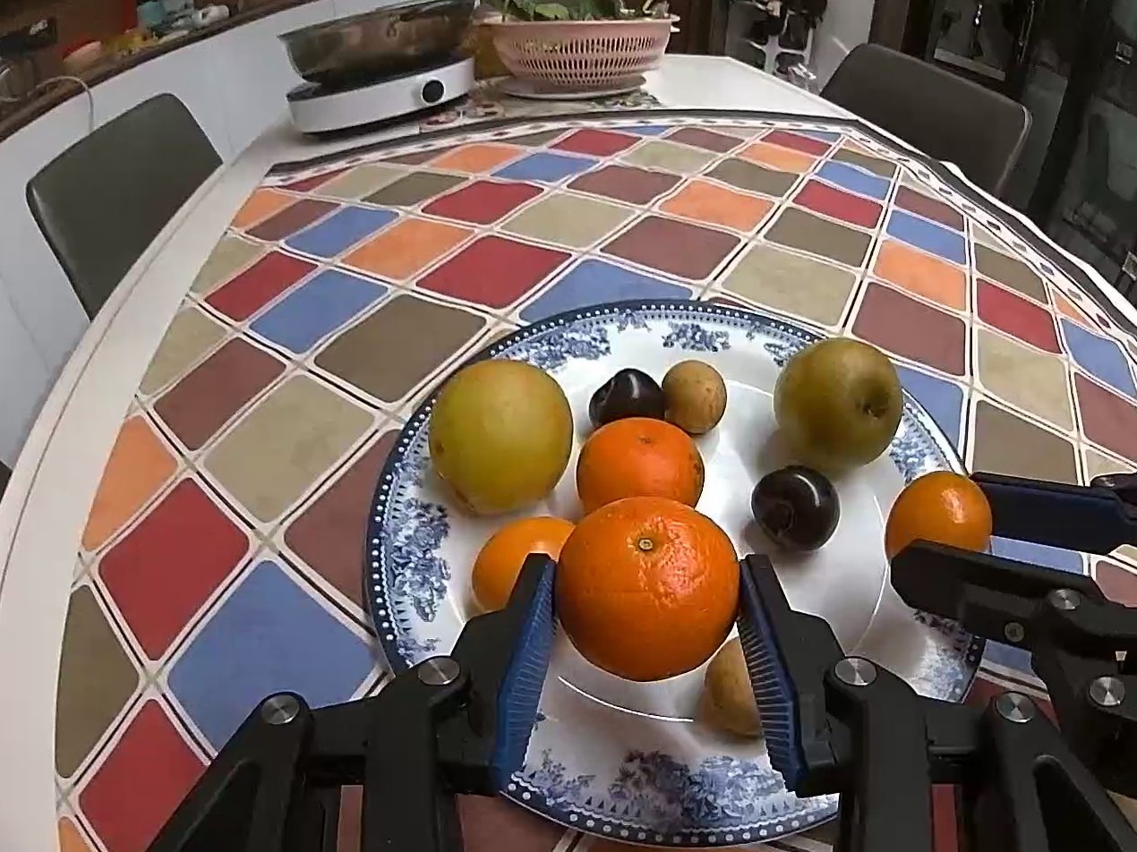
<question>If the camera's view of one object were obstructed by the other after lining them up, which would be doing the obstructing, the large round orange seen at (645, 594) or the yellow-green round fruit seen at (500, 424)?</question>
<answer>The large round orange.</answer>
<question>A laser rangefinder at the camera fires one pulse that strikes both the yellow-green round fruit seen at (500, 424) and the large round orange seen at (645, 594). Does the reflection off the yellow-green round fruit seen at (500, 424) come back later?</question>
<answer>Yes.</answer>
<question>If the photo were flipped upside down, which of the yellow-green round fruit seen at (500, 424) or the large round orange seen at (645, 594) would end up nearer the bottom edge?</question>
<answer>The yellow-green round fruit.</answer>
